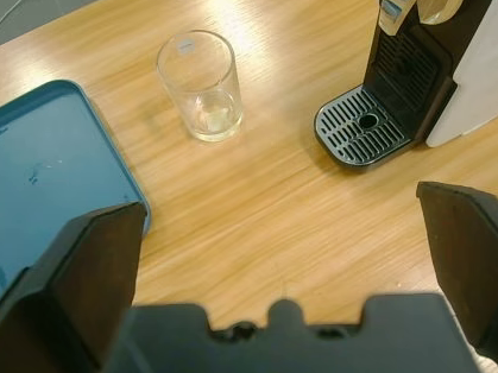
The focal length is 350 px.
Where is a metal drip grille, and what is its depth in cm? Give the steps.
Pixel: (357, 131)
Edges: (329, 149), (384, 111)
Span in pixels = sqrt((384 - 329)**2 + (149 - 111)**2) = 67 px
True span ~ 7.0 cm
Depth = focal length * true span / span in pixels = 350 * 7.0 / 67 = 36.6 cm
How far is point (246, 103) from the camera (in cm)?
40.2
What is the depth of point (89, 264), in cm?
8.6
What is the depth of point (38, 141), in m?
0.395
